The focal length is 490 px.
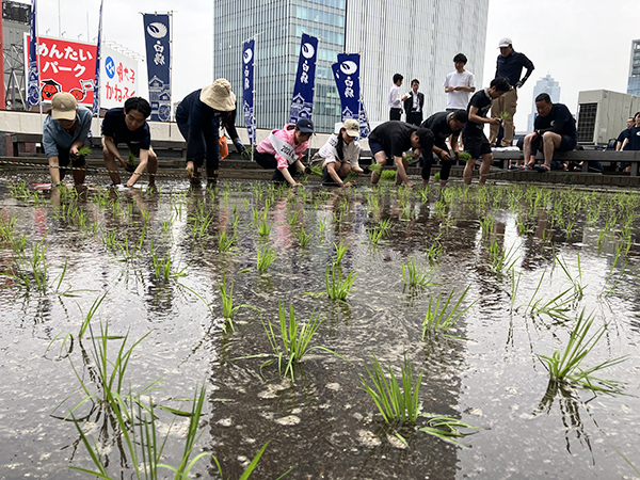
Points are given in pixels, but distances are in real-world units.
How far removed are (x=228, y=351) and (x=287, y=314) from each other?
0.34 meters

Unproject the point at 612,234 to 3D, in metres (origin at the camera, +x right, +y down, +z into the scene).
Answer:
(2.12, -0.04, 3.57)

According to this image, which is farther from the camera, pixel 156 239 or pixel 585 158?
pixel 585 158

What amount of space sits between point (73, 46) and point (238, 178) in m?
13.6

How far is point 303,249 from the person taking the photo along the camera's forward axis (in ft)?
8.77

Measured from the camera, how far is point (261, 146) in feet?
25.6

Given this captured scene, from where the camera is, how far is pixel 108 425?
0.91 m

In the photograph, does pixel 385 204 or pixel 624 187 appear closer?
pixel 385 204

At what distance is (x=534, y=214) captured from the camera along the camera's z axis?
4586 millimetres

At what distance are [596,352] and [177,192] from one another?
553 centimetres

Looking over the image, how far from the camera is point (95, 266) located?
2129 mm

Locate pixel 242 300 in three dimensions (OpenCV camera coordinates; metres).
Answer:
(-0.27, 0.21, 1.71)

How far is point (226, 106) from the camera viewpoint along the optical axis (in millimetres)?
6602

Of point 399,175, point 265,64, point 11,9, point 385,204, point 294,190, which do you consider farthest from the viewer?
point 265,64

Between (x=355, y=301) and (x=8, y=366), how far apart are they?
1041mm

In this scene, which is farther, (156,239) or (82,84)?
(82,84)

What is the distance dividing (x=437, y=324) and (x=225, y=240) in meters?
1.65

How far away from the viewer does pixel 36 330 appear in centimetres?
136

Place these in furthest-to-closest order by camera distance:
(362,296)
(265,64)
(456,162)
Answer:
1. (265,64)
2. (456,162)
3. (362,296)

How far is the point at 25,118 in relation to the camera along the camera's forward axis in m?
14.7

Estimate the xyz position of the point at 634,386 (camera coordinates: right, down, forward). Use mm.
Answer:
(727, 340, 1138)

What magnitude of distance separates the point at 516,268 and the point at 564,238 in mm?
1190

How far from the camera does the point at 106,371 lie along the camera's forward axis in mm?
1032
